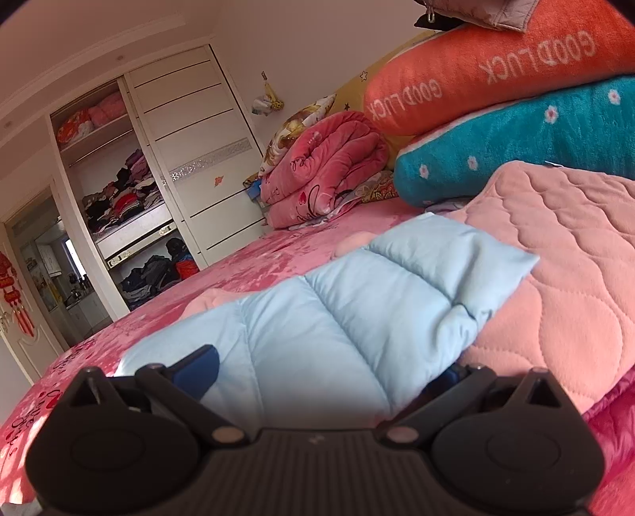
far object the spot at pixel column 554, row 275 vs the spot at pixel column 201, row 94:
spot at pixel column 201, row 94
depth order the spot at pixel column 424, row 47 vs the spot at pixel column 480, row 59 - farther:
spot at pixel column 424, row 47
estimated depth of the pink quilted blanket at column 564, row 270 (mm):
113
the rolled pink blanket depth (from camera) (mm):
981
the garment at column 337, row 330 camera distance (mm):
128
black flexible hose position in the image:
No black flexible hose in this image.
